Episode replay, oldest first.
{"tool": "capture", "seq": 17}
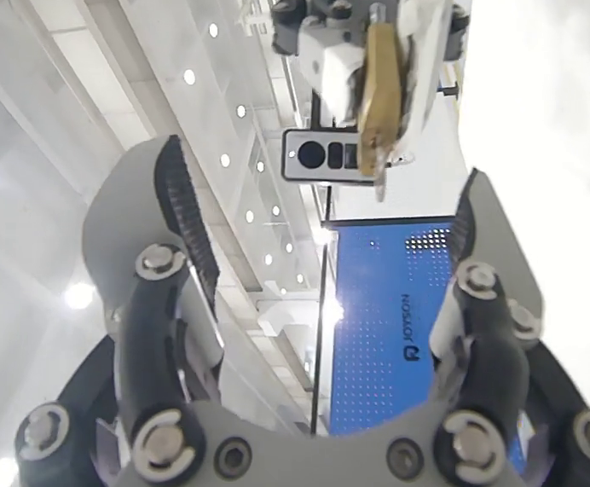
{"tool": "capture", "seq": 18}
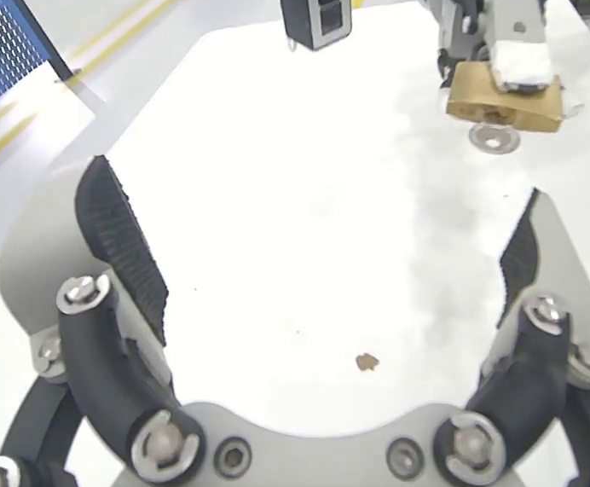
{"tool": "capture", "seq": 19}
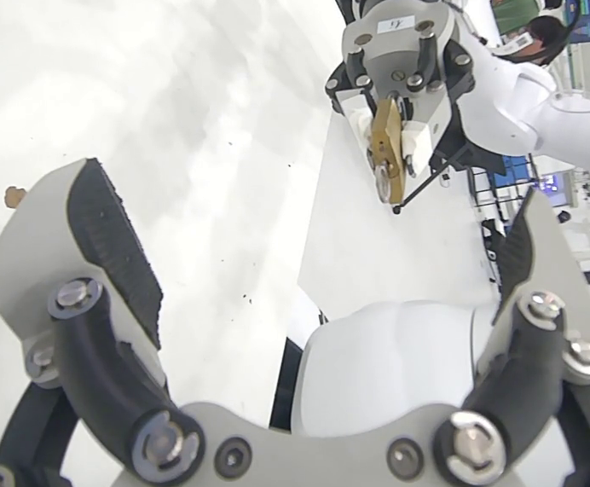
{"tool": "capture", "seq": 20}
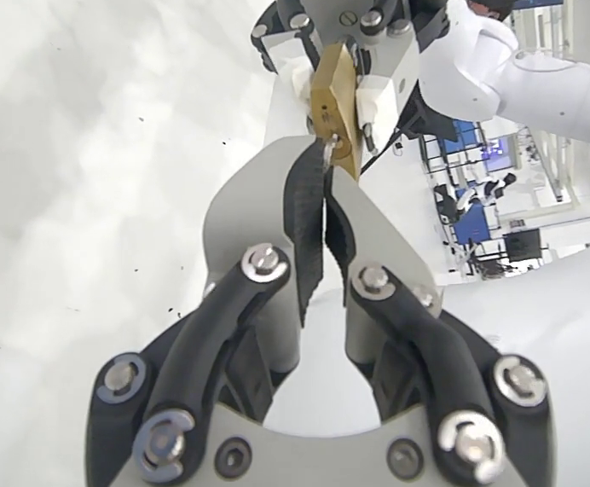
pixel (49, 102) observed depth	0.2 meters
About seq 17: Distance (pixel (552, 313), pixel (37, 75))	3.9 meters
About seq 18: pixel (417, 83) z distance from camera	0.4 meters
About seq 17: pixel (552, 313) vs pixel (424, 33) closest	pixel (424, 33)
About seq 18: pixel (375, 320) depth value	0.3 meters
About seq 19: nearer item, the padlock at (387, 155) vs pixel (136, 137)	the padlock at (387, 155)
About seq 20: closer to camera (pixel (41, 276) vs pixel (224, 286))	pixel (224, 286)
